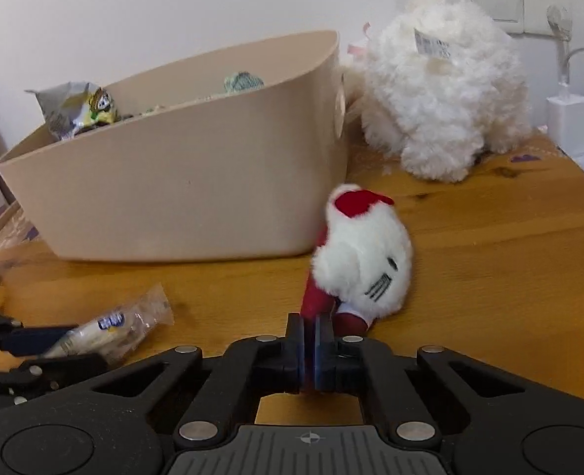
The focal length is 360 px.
The z-distance from the camera to the surface at [422, 227] is 0.240 m.
Looking through the camera, the surface at [135, 8] is about 0.380 m away.
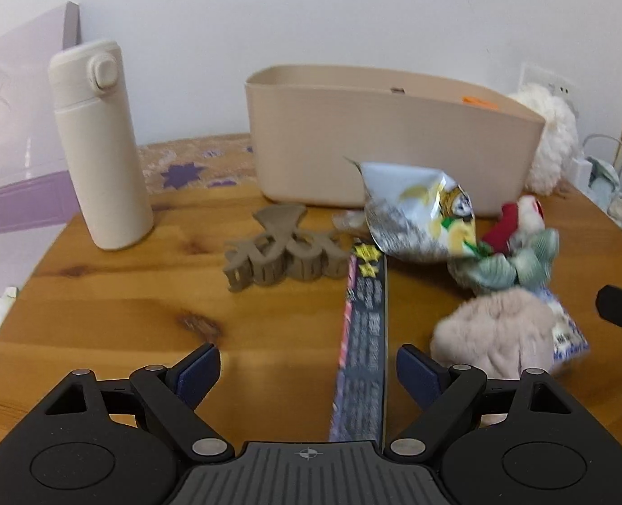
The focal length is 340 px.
The z-distance from the camera to the surface at [207, 52] is 0.430 m.
Looking through the camera, the surface at [362, 29] is about 0.429 m away.
